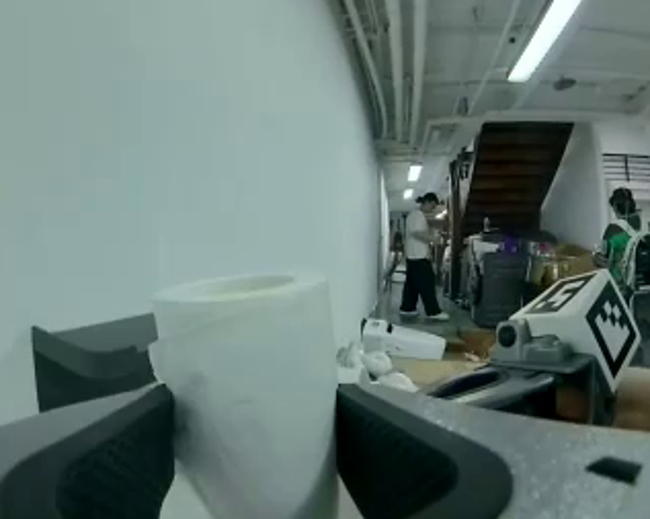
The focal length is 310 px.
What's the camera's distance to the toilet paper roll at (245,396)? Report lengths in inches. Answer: Looks like 2.8 inches.
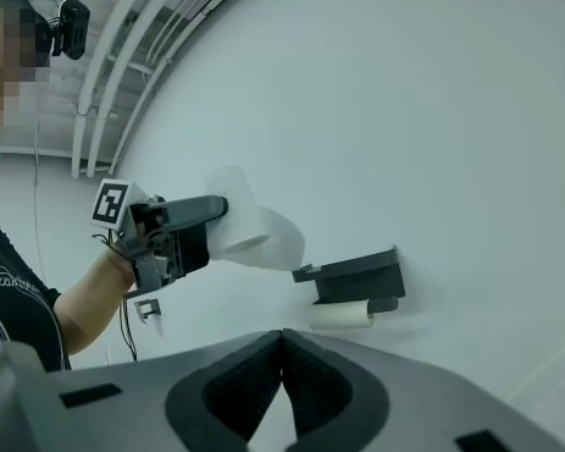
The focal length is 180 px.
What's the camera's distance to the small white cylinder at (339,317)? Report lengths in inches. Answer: Looks like 9.8 inches.
